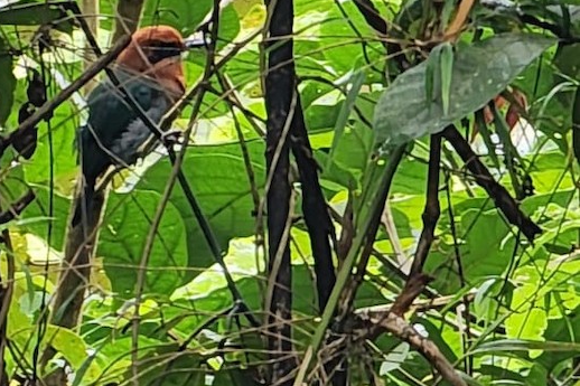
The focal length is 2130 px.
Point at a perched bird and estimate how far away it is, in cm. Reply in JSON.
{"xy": [118, 143], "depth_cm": 228.7}
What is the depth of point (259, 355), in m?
1.546
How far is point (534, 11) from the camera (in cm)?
152.7
